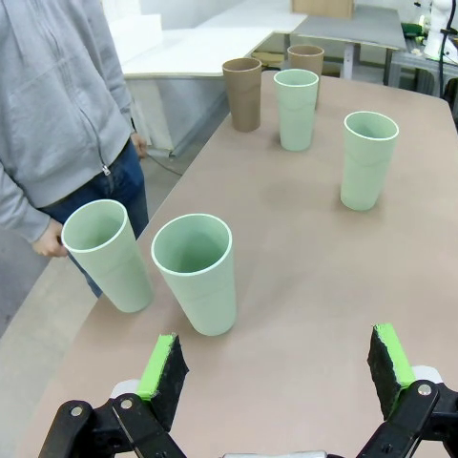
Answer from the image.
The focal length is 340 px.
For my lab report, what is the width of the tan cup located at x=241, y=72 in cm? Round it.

7 cm

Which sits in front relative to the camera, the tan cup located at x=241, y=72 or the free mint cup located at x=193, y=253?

the free mint cup

